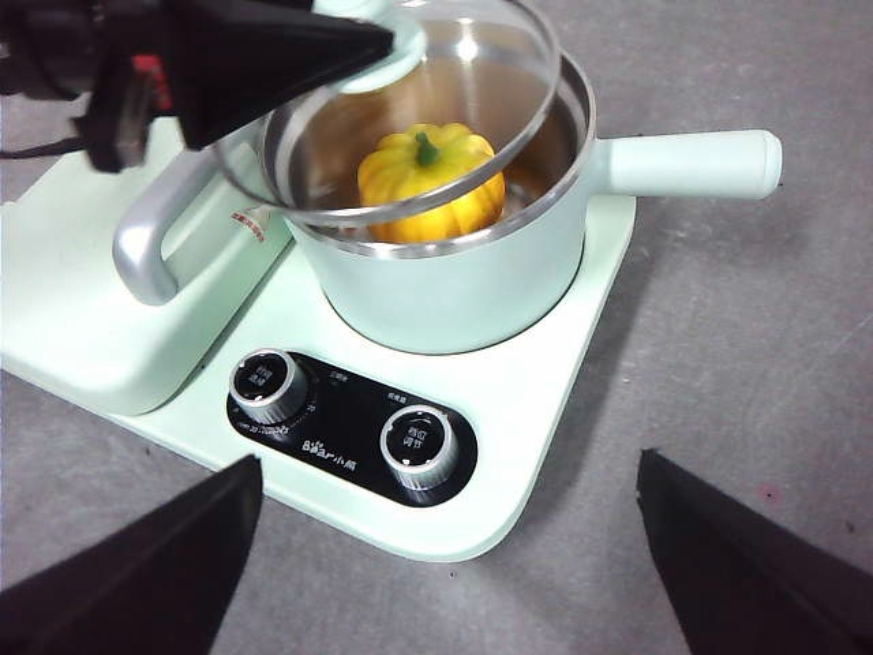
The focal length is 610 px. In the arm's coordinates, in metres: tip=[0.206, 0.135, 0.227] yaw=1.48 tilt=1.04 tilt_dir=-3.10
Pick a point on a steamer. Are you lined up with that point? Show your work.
Steamer: at (464, 287)
Where the gripper would land if it went straight down: below the picture
Gap right in the picture ≈ -0.011 m
Gap up in the picture ≈ 0.125 m
Picture right, in the arm's axes = (cos(yaw), sin(yaw)) = (cos(1.48), sin(1.48)) = (0.091, 0.996)
Picture up, in the arm's axes = (-sin(yaw), cos(yaw)) = (-0.996, 0.091)
Move = gap right × picture right + gap up × picture up = -0.011 × (0.091, 0.996) + 0.125 × (-0.996, 0.091) = (-0.126, 0.000) m
New position = tip + move = (0.206, 0.135) + (-0.126, 0.000) = (0.080, 0.135) m
Distance to move = √((-0.126)² + 0.000²) = 0.126 m
Lined up (within 0.02 m)? 0.126 ≥ 0.02, so no
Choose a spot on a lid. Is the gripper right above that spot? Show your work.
Lid: at (457, 75)
Where the gripper would land if it went straight down: below the picture
Gap right in the picture ≈ -0.009 m
Gap up in the picture ≈ 0.251 m
Picture right, in the arm's axes = (cos(yaw), sin(yaw)) = (cos(1.48), sin(1.48)) = (0.091, 0.996)
Picture up, in the arm's axes = (-sin(yaw), cos(yaw)) = (-0.996, 0.091)
Move = gap right × picture right + gap up × picture up = -0.009 × (0.091, 0.996) + 0.251 × (-0.996, 0.091) = (-0.251, 0.014) m
New position = tip + move = (0.206, 0.135) + (-0.251, 0.014) = (-0.045, 0.149) m
Distance to move = √((-0.251)² + 0.014²) = 0.251 m
Lined up (within 0.02 m)? 0.251 ≥ 0.02, so no
